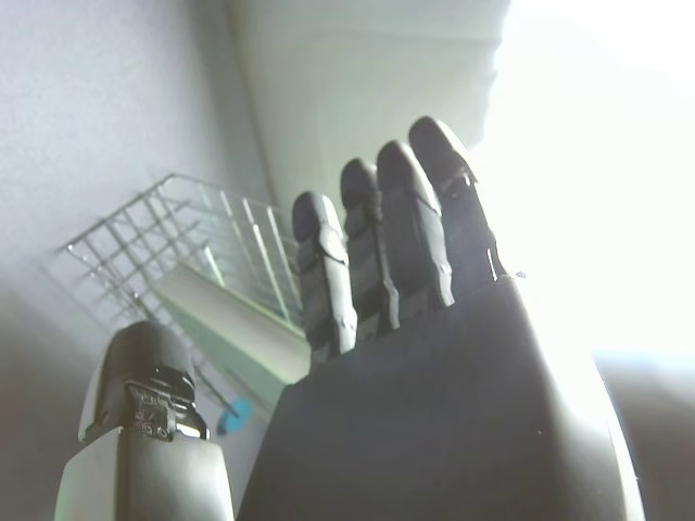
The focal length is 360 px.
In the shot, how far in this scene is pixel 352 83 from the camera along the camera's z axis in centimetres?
40.3

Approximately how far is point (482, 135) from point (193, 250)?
1.187 ft

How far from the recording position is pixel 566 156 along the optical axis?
38.6cm

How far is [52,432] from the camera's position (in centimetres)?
34.5

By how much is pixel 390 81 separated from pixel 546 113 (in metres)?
0.167

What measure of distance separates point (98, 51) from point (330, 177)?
26.8cm

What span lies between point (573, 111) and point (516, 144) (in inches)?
2.39

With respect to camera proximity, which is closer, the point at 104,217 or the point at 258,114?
the point at 104,217

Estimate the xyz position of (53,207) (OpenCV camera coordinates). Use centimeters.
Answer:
(-26.2, -5.7, 29.0)

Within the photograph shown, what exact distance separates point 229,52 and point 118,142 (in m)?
0.165

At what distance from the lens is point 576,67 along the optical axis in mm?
333

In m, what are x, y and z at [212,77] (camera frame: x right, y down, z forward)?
(-0.172, -0.215, 0.384)

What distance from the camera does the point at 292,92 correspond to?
0.427 metres

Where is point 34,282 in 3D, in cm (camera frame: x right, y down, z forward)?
(-28.2, 0.5, 29.3)

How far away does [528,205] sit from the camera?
43.4cm

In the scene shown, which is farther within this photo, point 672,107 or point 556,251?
point 556,251

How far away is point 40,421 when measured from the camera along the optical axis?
33.1cm

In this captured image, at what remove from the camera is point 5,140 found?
24.8cm

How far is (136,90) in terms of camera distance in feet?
1.045

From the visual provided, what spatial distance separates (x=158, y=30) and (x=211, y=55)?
62 mm
